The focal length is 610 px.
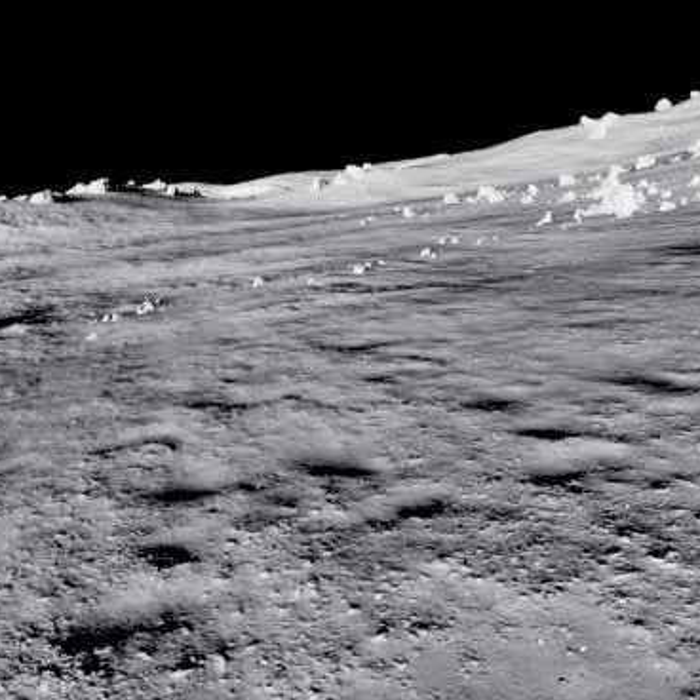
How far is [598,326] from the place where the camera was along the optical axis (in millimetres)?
10953

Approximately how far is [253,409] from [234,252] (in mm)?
29325

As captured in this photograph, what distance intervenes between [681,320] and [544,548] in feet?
23.6

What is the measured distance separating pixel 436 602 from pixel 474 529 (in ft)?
3.10

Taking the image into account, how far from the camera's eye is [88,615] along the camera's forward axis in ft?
16.5

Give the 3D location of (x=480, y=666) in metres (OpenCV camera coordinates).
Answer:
(0.77, 1.86, 4.02)

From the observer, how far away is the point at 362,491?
6.33 m

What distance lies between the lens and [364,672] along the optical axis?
410cm

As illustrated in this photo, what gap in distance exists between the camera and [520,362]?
9589 mm

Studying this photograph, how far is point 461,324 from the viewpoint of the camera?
12.5 meters

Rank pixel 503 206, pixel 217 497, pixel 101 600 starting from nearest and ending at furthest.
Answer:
pixel 101 600, pixel 217 497, pixel 503 206

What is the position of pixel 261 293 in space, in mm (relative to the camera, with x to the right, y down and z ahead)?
(-3082, -2034, 20869)

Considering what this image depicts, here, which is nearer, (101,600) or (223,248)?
(101,600)

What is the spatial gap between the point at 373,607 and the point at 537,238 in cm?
2223

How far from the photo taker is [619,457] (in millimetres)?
6278

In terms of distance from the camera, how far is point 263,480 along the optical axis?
689cm

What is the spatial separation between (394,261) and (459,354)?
13868 mm

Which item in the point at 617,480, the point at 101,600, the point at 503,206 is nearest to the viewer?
the point at 101,600

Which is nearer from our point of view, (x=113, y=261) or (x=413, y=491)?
(x=413, y=491)

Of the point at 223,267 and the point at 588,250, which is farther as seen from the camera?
the point at 223,267

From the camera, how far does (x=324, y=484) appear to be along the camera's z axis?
6600 mm

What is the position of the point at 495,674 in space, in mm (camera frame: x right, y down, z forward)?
(846, 1867, 3956)

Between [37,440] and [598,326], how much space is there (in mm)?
9450
